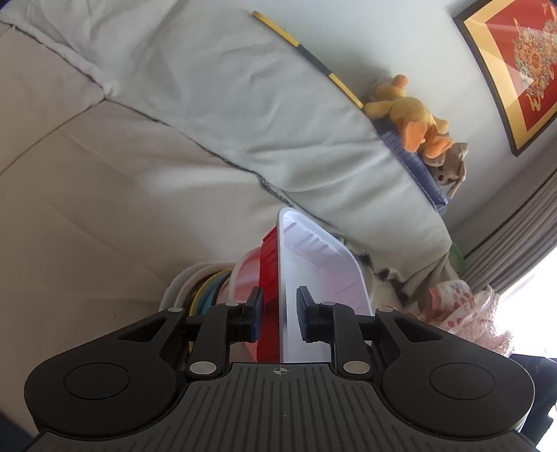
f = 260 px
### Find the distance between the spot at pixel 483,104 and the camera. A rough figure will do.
686mm or so.

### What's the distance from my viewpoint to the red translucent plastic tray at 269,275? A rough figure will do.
I'd estimate 151mm.

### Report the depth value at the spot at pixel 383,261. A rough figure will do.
Its depth is about 759mm.

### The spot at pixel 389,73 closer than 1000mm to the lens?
Yes.

